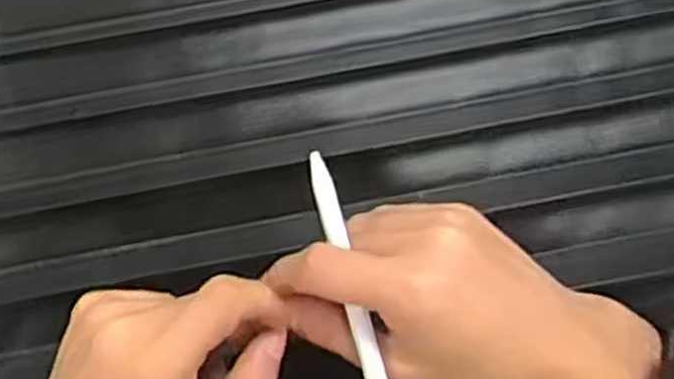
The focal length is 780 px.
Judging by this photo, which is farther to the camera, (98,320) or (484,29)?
(484,29)

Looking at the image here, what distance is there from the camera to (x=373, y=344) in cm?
33.4

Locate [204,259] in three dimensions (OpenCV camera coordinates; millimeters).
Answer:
(-70, 37, 406)

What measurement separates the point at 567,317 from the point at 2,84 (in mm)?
335

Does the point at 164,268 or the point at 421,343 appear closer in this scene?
the point at 421,343

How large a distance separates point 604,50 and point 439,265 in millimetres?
232

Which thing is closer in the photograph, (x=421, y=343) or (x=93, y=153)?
(x=421, y=343)

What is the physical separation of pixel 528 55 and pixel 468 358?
0.734 ft

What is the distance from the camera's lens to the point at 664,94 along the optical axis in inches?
18.91

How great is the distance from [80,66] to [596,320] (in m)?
0.318

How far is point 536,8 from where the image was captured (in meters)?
0.493

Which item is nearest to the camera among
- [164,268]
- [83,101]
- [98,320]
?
[98,320]

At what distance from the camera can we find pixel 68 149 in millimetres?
444

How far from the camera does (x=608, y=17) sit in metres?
0.489

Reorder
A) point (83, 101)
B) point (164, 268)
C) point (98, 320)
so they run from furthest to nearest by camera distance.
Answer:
point (83, 101)
point (164, 268)
point (98, 320)

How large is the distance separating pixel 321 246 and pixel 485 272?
0.068m

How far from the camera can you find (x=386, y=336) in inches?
13.32

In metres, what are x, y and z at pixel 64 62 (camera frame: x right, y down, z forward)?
(-0.166, -0.078, 0.465)

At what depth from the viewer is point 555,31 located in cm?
49.2

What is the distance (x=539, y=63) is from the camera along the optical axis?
48.0 cm

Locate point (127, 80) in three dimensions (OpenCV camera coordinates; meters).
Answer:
(-0.127, -0.066, 0.469)

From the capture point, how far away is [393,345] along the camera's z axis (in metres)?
0.334

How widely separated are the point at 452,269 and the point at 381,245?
31 millimetres
